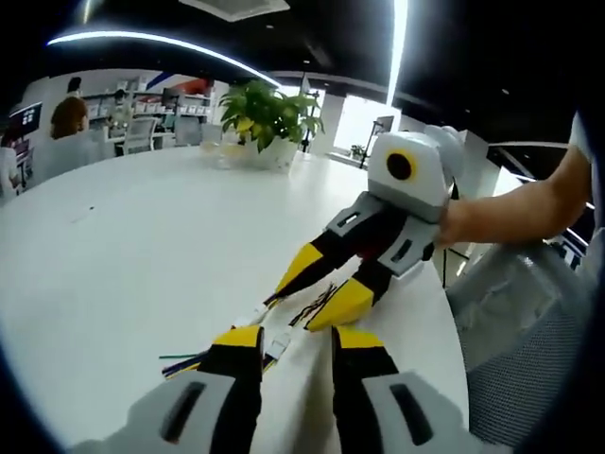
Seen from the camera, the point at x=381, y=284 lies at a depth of 5.1 inches.
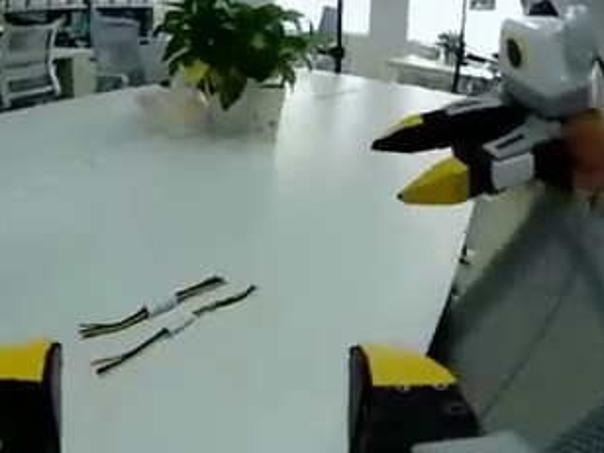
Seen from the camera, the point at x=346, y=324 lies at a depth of 15.5 inches.
